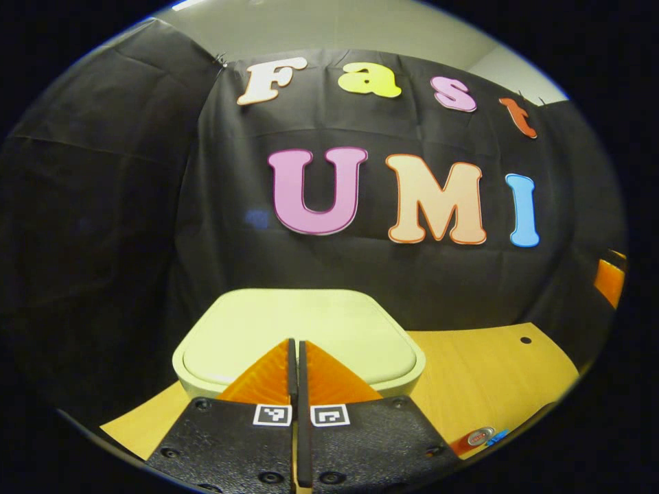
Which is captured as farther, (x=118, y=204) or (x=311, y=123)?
(x=311, y=123)

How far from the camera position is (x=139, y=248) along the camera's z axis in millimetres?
466

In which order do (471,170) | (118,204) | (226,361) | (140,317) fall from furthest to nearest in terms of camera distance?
(471,170)
(140,317)
(118,204)
(226,361)

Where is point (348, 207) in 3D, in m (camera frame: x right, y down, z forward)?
(0.058, -0.133, 0.644)

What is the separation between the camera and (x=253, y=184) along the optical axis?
67.4 cm

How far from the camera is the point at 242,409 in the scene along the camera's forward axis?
0.190 ft

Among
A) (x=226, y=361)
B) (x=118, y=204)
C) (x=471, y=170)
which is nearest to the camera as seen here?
(x=226, y=361)

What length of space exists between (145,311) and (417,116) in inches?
46.36

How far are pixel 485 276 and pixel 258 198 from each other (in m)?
0.83

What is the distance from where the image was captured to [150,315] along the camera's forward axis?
52.1 centimetres

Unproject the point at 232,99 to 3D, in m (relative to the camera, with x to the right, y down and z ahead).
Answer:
(-0.357, -0.679, 0.625)

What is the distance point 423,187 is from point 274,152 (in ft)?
1.60

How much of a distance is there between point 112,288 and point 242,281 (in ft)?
1.52

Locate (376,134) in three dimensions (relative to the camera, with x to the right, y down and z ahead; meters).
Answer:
(0.162, -0.402, 0.605)

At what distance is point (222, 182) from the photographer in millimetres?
690

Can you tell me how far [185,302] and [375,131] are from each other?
1014 mm

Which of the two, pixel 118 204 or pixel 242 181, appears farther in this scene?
pixel 242 181

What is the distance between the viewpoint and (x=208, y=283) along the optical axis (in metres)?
0.75

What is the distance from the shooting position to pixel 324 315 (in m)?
0.21

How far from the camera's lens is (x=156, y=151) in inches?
17.81

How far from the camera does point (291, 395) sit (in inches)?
3.08

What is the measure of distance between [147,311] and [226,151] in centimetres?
70.4

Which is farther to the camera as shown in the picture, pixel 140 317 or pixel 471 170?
pixel 471 170
